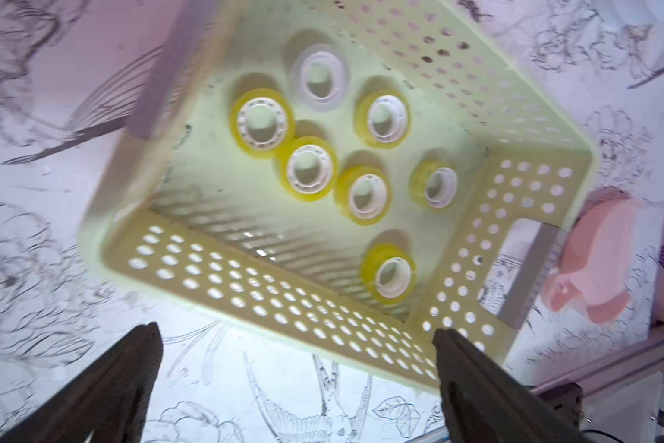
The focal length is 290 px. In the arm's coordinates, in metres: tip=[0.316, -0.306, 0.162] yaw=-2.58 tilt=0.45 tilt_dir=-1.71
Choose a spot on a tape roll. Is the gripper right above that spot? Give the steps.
Tape roll: pixel (263, 123)
Where the gripper would land: (245, 222)
Offset right in the picture ~ 0.014 m
Offset up in the picture ~ 0.074 m
Picture right, in the arm's axes = (cos(yaw), sin(yaw)) = (cos(-2.58), sin(-2.58)) = (-0.846, -0.533)
Picture up, in the arm's axes = (-sin(yaw), cos(yaw)) = (0.533, -0.846)
Move = offset right * picture right + offset up * picture up = 0.014 * (-0.846, -0.533) + 0.074 * (0.533, -0.846) = (0.028, -0.070) m
Goal = tip + move = (0.316, -0.306) + (0.028, -0.070) = (0.344, -0.376) m
Distance to move = sqrt(0.028**2 + (-0.070)**2) = 0.075 m
Lined up (within 0.02 m)? 0.075 >= 0.02, so no
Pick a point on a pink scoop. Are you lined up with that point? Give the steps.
Pink scoop: pixel (588, 283)
Where the gripper would land: (245, 222)
Offset right in the picture ~ 0.404 m
Offset up in the picture ~ -0.099 m
Picture right, in the arm's axes = (cos(yaw), sin(yaw)) = (cos(-2.58), sin(-2.58)) = (-0.846, -0.533)
Picture up, in the arm's axes = (-sin(yaw), cos(yaw)) = (0.533, -0.846)
Move = offset right * picture right + offset up * picture up = 0.404 * (-0.846, -0.533) + (-0.099) * (0.533, -0.846) = (-0.395, -0.132) m
Goal = tip + move = (0.316, -0.306) + (-0.395, -0.132) = (-0.079, -0.438) m
Distance to move = sqrt((-0.395)**2 + (-0.132)**2) = 0.416 m
Lined up (within 0.02 m)? 0.416 >= 0.02, so no
